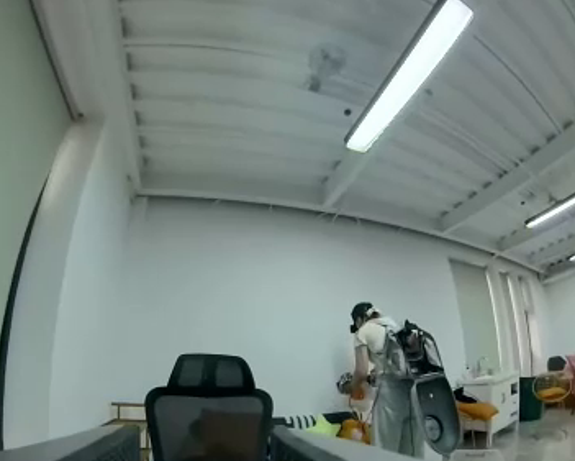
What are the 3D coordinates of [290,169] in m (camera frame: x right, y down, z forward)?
(0.044, -0.613, 2.657)

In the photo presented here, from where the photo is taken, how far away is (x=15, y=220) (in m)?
0.708

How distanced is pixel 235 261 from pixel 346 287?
123.1 centimetres

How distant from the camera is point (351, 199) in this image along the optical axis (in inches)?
124.06

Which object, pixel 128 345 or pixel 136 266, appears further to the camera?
pixel 136 266

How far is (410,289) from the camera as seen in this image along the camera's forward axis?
310.8 cm

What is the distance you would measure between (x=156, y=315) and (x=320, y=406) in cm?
173.6

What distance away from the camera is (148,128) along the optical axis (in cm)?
188.1

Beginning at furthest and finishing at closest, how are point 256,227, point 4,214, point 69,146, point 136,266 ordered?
1. point 256,227
2. point 136,266
3. point 69,146
4. point 4,214

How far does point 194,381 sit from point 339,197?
261.5cm

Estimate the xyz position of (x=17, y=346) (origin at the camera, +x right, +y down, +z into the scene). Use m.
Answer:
(-1.123, 0.428, 0.553)

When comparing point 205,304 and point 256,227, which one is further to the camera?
point 256,227

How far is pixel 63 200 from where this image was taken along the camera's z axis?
968 millimetres

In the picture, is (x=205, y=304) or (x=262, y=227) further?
(x=262, y=227)

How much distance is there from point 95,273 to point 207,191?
1424mm

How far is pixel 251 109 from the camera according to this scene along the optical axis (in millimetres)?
1980

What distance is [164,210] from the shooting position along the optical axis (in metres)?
2.338

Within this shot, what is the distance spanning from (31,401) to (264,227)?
2.432m

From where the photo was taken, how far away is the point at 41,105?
87.4 cm

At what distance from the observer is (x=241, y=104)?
1929 mm

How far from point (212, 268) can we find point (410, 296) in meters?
2.414

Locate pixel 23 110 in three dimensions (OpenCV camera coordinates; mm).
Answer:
(-1099, -671, 730)

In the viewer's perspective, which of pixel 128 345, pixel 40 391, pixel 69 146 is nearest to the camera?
pixel 40 391
